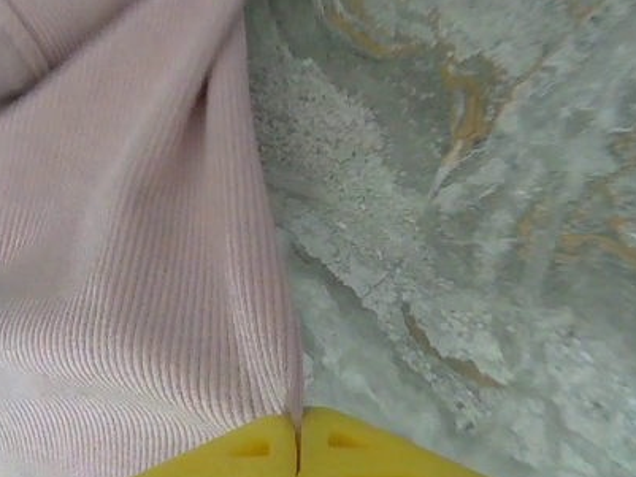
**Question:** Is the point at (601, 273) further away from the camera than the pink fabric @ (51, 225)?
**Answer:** yes

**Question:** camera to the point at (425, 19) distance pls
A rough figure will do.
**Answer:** 21 centimetres

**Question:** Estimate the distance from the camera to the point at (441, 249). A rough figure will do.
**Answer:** 20 centimetres

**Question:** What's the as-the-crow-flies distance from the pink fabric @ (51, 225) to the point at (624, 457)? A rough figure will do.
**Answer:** 18 centimetres

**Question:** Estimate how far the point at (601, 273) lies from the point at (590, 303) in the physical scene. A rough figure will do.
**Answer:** 1 centimetre

